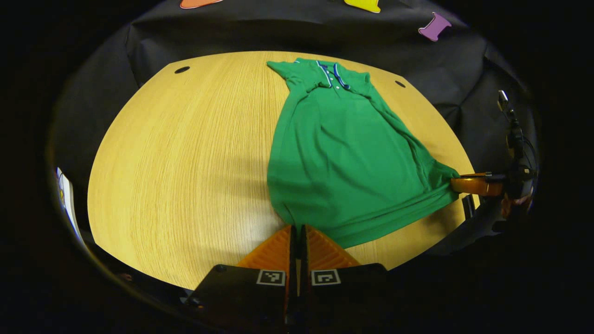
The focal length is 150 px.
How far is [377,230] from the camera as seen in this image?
0.15 m

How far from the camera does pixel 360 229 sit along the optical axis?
0.15 metres

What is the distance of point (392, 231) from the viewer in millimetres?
152

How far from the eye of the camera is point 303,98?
233 mm

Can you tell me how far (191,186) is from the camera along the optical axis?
0.472 ft

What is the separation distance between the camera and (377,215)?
0.16m

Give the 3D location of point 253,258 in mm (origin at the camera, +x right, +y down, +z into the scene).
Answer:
(-31, 72, 83)

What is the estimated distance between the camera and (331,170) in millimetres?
177

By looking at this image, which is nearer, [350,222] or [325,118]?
[350,222]

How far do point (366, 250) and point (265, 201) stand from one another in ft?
0.46

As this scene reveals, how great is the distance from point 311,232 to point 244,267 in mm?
74

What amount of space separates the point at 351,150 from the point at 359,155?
14mm

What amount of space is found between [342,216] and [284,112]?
0.596 ft

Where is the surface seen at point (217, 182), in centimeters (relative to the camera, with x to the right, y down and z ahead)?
(-9.1, 1.8, 15.1)

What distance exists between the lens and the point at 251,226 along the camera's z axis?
0.456 ft

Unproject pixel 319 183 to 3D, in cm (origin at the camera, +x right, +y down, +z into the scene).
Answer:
(2.6, 1.9, 16.9)

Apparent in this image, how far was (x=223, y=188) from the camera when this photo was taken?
0.493ft

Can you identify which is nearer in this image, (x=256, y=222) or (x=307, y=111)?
(x=256, y=222)

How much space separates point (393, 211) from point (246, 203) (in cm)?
18.8
